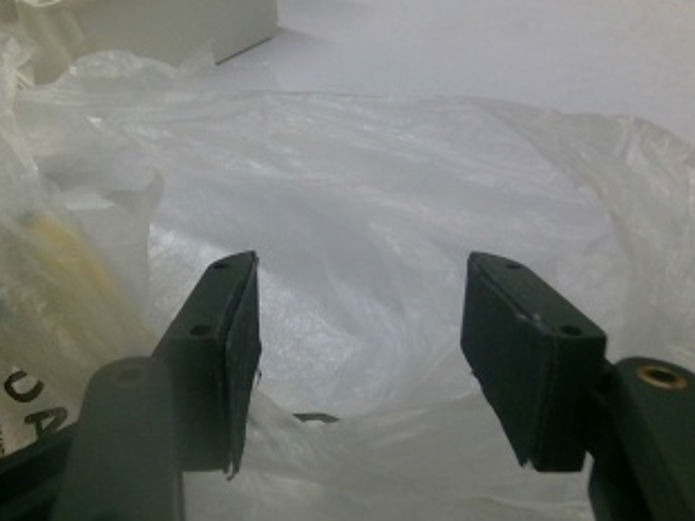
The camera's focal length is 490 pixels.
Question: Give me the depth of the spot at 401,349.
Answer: 7.3in.

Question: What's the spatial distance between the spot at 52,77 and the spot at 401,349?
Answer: 11.1in.

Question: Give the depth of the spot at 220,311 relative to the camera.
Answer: 3.1in.

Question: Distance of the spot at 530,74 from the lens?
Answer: 12.4in.

